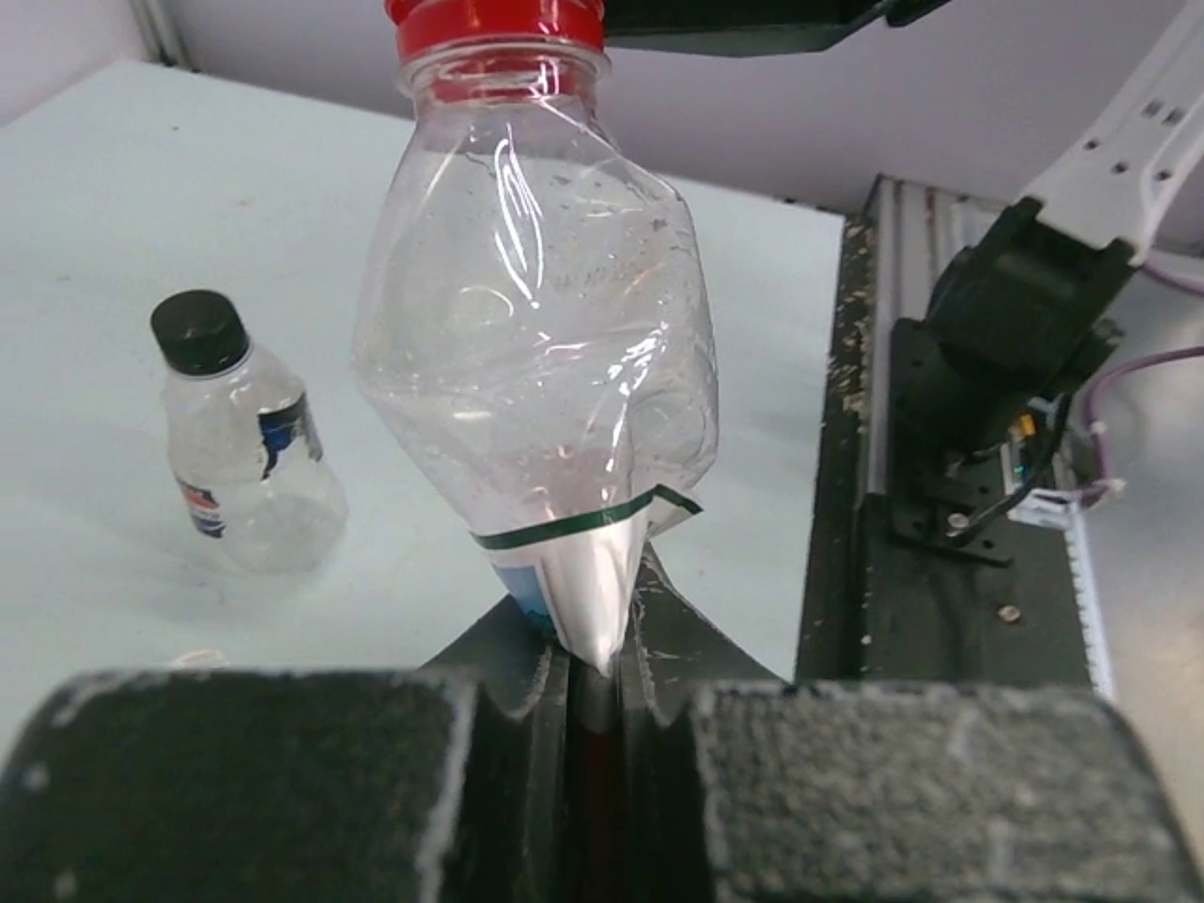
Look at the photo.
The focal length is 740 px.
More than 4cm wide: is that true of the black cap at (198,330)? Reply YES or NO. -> NO.
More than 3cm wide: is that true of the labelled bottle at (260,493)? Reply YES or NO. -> YES.
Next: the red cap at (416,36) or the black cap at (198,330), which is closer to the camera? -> red cap
